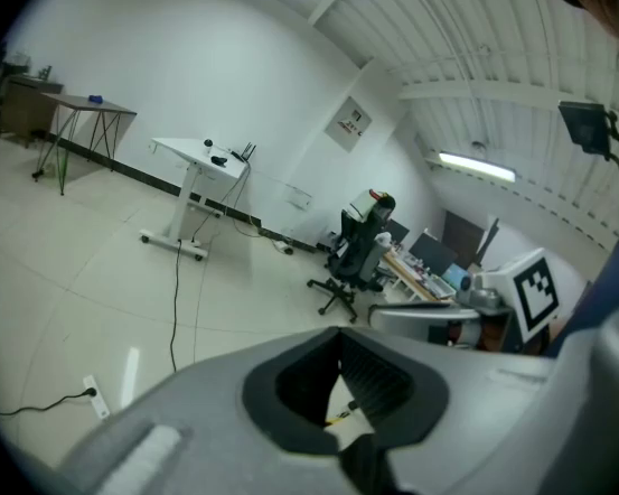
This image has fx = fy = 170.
[request] Checking: how far is the point at (446,133) from my camera right now? (Unit: m)
[reply] about 1.79m
[request] Check whether the point at (238,286) lies at a greater depth than the point at (300,102).
[reply] nope
[request] how far away is the point at (279,206) from the camera in this shot
(Unit: m)
[reply] about 2.13m
[request] From where this photo was taken, how far away is the point at (405,208)? (Unit: m)
[reply] about 3.02m
